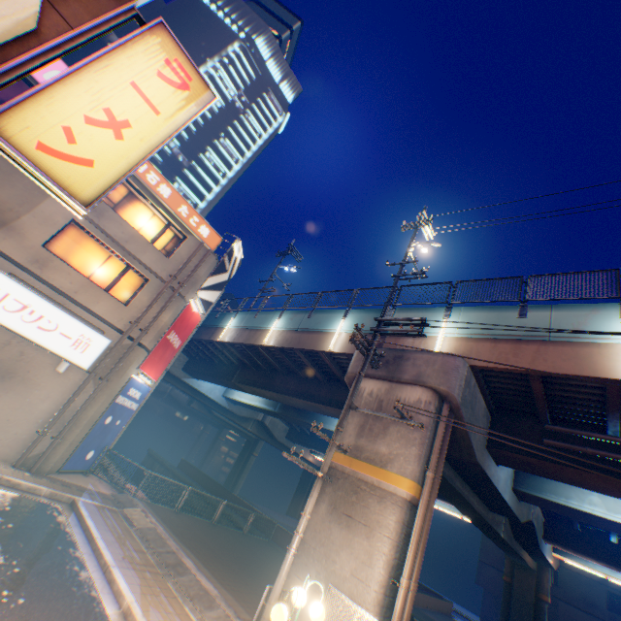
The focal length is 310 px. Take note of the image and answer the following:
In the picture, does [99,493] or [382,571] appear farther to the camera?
[99,493]

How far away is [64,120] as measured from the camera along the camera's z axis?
422 centimetres

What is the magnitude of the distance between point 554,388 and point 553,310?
2536 millimetres

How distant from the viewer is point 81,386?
40.6 feet

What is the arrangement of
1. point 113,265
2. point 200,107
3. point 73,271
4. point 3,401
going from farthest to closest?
point 113,265 → point 73,271 → point 3,401 → point 200,107

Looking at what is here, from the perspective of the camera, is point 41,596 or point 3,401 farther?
point 3,401

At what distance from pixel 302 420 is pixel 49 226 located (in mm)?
19864

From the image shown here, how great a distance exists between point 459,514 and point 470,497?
1910 centimetres

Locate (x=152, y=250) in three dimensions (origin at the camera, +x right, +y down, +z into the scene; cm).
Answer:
(-749, -283, 1474)

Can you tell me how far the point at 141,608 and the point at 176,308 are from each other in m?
11.3

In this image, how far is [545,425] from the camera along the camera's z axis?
10.9 meters

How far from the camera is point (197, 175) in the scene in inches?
1812

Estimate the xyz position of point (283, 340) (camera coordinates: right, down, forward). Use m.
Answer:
(-1.51, 1.67, 17.53)

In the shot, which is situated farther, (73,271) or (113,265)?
(113,265)

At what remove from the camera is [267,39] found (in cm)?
5616

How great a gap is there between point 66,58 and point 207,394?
40717mm

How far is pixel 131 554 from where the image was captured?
9.16 meters

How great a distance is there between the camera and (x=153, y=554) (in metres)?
9.84

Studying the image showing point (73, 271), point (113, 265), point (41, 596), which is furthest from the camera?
point (113, 265)

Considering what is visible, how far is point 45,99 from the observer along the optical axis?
13.4 ft

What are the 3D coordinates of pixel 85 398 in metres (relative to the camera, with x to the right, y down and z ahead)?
(-9.22, 3.61, 12.75)

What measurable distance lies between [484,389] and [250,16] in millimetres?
70296

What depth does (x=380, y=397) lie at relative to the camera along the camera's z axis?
10.8m
